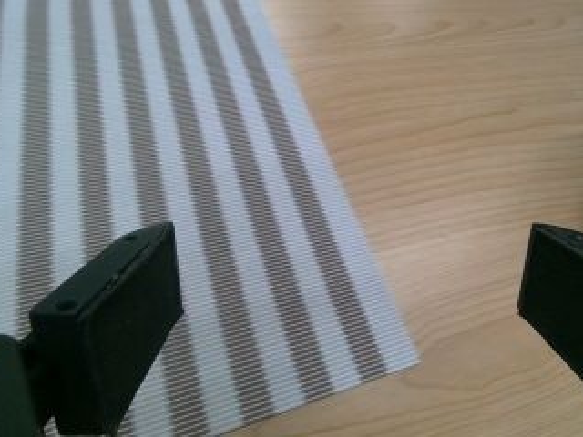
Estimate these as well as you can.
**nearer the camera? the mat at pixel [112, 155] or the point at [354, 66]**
The mat at pixel [112, 155]

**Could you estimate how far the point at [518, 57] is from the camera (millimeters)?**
About 283 millimeters

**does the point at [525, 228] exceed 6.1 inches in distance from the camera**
Yes

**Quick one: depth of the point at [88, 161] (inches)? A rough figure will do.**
About 7 inches

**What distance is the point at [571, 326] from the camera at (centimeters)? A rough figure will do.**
About 8 centimeters

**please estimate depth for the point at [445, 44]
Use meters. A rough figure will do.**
About 0.28 meters

